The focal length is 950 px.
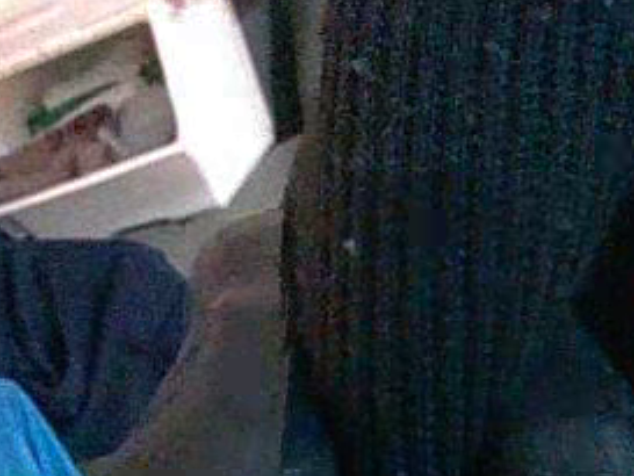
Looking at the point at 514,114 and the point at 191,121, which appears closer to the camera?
the point at 514,114

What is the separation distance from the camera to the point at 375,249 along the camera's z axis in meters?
0.061

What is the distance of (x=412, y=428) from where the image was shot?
0.062m

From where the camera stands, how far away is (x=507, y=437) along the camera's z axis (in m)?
0.062

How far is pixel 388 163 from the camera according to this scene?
0.060m

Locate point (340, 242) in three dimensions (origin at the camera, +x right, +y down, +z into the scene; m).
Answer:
(0.001, 0.000, 0.062)

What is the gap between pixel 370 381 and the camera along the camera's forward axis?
2.44 inches

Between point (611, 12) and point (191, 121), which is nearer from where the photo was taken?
point (611, 12)

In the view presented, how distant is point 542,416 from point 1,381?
846mm

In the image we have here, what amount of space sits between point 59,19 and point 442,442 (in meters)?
1.242

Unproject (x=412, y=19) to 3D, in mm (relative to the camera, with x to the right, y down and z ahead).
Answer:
(6, -14, 60)

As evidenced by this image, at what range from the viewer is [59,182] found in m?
1.256

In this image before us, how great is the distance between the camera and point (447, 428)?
6.2cm

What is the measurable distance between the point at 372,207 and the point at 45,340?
0.904 m

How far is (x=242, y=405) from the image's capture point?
2.46 inches

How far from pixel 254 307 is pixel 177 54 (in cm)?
118.1

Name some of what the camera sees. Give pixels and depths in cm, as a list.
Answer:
- black knit (551, 184): 6.1 cm
